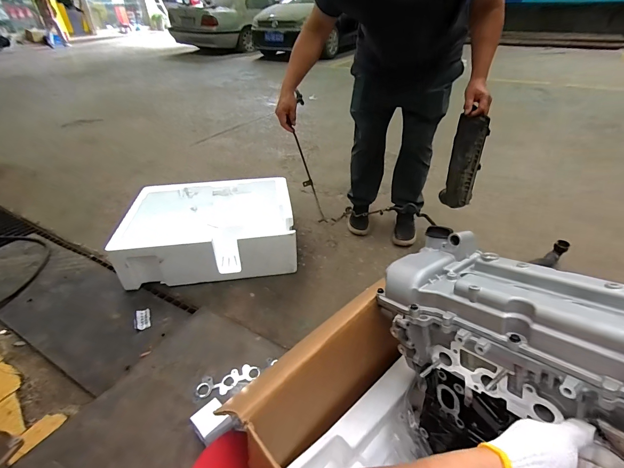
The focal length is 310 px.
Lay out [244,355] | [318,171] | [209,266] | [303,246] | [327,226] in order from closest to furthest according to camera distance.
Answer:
[244,355]
[209,266]
[303,246]
[327,226]
[318,171]

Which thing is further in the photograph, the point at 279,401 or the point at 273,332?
the point at 273,332

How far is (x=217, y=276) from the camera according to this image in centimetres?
130.2

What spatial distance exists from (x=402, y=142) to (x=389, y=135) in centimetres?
6.7

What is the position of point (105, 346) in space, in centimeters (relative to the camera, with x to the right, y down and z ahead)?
(-71.9, 39.1, 109.0)

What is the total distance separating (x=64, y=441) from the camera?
0.831m

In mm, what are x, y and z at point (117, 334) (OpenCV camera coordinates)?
(-700, 361, 1125)

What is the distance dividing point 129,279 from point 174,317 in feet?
0.817

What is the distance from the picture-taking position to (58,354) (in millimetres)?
1066

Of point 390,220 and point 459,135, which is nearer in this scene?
point 459,135

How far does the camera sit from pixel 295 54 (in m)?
1.088

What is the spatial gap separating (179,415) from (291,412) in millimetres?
552

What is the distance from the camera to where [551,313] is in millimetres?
395

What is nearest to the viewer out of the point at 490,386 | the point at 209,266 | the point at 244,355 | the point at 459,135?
the point at 490,386

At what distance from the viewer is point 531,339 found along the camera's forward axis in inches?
16.35

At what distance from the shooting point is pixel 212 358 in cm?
102.2

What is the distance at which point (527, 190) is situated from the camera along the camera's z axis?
1.935 metres

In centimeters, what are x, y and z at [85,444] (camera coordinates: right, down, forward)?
(-59.9, 55.7, 82.7)

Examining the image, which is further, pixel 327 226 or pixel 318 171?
pixel 318 171

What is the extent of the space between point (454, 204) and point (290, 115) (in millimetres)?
742

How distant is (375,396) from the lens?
69.3cm

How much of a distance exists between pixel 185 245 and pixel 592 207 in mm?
2233

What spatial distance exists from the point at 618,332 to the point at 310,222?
1.453 meters
